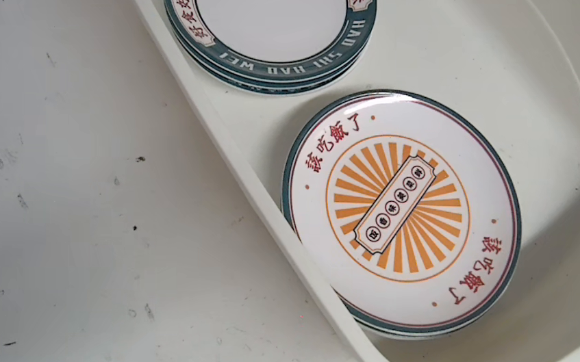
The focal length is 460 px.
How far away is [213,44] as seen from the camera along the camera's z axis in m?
0.380

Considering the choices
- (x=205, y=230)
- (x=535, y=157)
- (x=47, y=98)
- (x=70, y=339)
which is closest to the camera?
(x=70, y=339)

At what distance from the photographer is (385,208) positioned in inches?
13.72

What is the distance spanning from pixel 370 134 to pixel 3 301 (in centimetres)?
28.2

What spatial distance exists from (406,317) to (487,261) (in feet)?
0.262

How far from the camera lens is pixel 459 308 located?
312 millimetres

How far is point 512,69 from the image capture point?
16.95 inches

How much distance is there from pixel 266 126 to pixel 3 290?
21.3cm

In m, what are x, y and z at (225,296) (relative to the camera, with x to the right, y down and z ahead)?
(-0.044, 0.076, 0.321)

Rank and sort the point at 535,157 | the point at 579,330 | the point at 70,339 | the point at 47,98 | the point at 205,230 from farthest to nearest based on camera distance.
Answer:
the point at 535,157 > the point at 47,98 > the point at 205,230 > the point at 70,339 > the point at 579,330

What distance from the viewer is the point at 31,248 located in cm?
31.8

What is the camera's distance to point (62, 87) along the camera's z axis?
373 mm

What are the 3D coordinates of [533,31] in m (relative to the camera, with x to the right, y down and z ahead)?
(0.217, -0.124, 0.412)

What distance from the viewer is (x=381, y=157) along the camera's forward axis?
0.367m

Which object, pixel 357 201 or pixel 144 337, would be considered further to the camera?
pixel 357 201

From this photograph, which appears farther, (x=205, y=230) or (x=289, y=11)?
(x=289, y=11)

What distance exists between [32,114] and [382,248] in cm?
27.9

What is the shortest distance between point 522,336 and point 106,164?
321mm

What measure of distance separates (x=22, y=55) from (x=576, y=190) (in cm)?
47.2

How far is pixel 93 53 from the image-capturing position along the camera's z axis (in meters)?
0.390

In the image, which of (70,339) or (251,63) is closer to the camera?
(70,339)

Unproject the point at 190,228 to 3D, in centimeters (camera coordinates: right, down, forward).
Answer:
(-7.2, 3.3, 33.9)

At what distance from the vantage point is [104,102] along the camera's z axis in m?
0.373
